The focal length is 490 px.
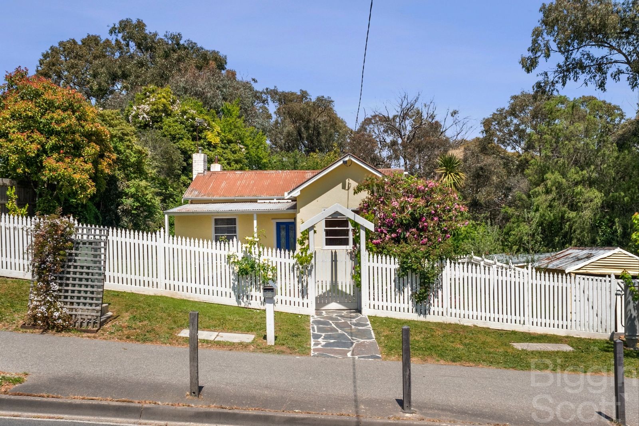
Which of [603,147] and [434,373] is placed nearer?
[434,373]

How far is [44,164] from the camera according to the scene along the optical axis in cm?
1398

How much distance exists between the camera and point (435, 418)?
632 cm

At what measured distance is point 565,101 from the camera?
24.3 meters

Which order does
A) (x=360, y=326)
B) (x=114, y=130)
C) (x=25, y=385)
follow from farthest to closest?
(x=114, y=130) → (x=360, y=326) → (x=25, y=385)

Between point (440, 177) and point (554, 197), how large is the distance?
17.0ft

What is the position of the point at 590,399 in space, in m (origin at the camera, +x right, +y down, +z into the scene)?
(4.07, 2.80, 7.34)

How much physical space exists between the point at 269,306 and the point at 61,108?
31.8ft

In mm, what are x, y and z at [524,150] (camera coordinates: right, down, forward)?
(15200, -4618, 36312)

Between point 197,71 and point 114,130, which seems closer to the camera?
point 114,130

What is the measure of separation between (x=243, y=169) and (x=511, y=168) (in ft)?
63.9

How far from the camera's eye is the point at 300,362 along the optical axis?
28.1ft

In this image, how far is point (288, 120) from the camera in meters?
49.2

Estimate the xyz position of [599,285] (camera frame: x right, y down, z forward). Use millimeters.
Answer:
(6665, 1722, 11672)

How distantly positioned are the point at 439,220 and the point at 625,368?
5.23m

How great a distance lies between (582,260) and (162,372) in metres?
10.7

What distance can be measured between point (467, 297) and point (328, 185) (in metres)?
6.49

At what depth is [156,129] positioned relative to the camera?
3169 cm

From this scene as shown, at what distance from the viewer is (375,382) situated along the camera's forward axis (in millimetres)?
7641

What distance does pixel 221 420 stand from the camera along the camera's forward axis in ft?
20.1

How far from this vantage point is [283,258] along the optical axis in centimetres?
1216

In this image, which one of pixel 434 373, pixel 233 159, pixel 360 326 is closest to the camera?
pixel 434 373

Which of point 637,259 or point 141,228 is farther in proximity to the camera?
point 141,228
